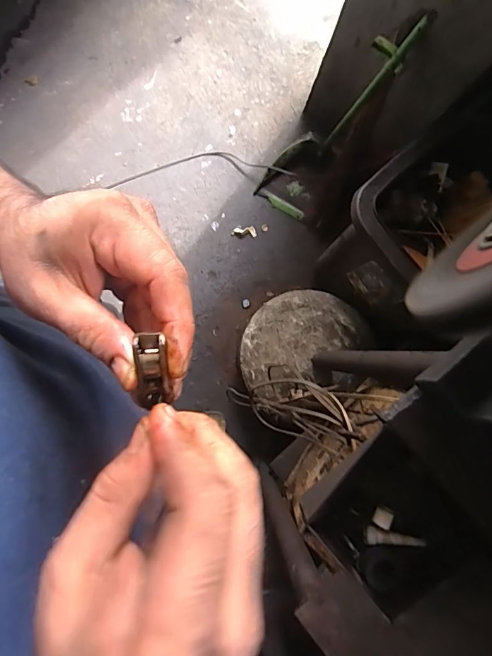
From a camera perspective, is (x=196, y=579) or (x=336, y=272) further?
(x=336, y=272)

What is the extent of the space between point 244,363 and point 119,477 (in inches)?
40.66

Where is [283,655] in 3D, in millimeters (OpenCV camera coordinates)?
(91, 897, 1311)

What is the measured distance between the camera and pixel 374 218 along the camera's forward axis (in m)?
0.837

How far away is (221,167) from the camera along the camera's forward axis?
4.858 ft

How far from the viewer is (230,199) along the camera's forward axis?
1473 mm

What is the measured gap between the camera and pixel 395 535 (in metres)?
0.381

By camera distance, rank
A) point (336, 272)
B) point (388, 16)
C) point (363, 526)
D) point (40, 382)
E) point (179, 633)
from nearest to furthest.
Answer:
point (179, 633) → point (40, 382) → point (363, 526) → point (388, 16) → point (336, 272)

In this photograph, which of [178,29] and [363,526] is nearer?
[363,526]

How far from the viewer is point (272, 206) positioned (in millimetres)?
1479

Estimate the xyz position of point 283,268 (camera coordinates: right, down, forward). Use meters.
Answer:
(0.120, -0.224, 1.434)

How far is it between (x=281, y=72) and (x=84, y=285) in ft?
5.674

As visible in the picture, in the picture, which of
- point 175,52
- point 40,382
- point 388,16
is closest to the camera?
point 40,382

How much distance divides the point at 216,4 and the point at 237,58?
29.0 cm

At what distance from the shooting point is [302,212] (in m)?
1.466

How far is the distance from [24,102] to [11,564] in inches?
71.30

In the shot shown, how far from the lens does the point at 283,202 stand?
1.489m

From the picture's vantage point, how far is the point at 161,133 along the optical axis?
1.523m

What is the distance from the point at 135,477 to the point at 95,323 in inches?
2.65

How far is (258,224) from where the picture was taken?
1.471 metres

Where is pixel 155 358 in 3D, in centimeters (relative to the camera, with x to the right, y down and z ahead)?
(-4.1, 1.1, 18.4)

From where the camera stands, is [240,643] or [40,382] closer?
[240,643]

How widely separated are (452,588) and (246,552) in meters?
0.271
